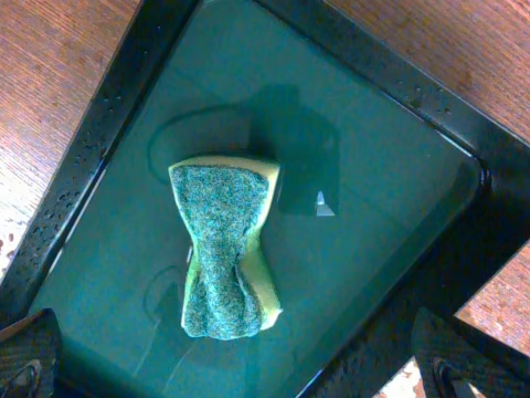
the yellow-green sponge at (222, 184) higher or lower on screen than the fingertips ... Higher.
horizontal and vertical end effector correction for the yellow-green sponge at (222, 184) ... Left: 0.007 m, then up: 0.004 m.
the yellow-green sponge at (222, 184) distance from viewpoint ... 0.170 m.
